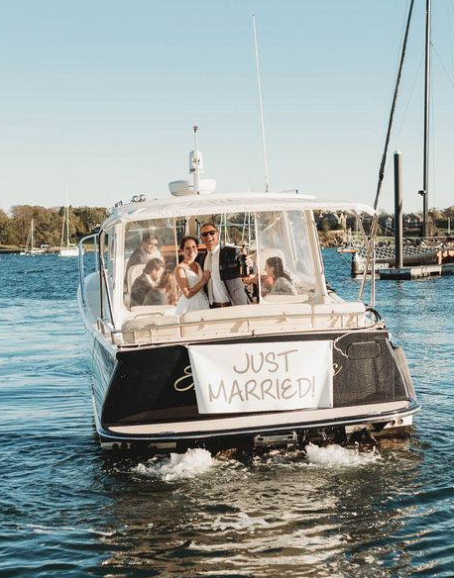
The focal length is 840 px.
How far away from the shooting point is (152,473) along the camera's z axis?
8715 millimetres

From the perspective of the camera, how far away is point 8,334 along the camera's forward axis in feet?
78.8

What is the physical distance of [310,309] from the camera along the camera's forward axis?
9.15m

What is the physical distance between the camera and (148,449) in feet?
28.3

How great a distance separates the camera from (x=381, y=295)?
120ft

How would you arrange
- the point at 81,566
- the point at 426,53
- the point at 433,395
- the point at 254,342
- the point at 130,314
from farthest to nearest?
the point at 426,53, the point at 433,395, the point at 130,314, the point at 254,342, the point at 81,566

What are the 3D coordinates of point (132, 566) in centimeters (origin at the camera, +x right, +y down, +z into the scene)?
(-75, 219, 662)

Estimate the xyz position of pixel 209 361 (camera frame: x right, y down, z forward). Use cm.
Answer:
(-17, 72, 828)

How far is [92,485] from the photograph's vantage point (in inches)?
338

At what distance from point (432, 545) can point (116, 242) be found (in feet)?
17.6

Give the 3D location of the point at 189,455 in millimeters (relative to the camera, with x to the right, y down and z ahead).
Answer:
(-386, 1736, 8738)

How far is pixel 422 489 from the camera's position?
8.25m

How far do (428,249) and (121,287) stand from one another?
45.8 metres

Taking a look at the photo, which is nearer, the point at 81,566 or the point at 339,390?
the point at 81,566

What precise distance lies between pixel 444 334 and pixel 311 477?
14.2 meters

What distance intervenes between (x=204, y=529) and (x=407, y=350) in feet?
39.6

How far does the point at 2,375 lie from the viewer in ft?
53.7

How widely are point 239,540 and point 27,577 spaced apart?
1.74 metres

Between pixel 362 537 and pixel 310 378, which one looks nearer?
pixel 362 537

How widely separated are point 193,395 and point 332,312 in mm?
1757

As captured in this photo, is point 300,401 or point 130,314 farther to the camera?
point 130,314

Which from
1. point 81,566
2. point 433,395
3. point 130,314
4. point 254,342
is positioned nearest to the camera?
point 81,566

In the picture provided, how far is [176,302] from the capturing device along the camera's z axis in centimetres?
1033
